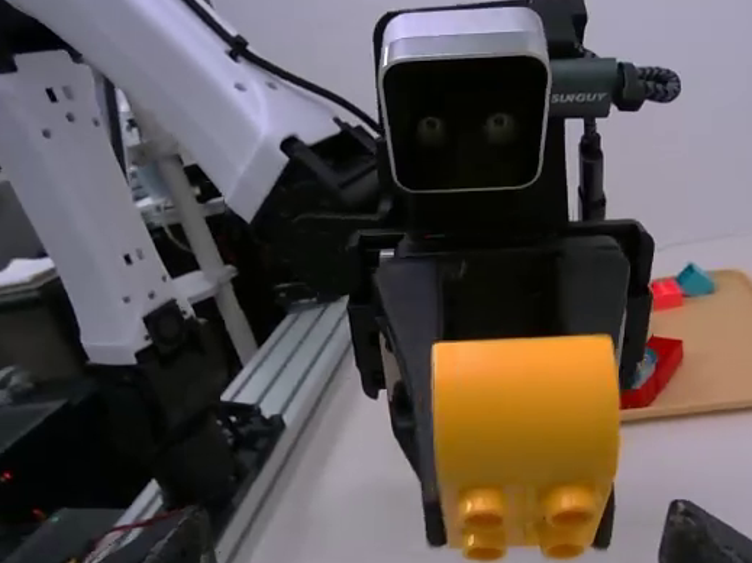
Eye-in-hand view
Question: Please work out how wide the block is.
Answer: roughly 3.1 cm

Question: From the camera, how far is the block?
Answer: roughly 9.5 cm

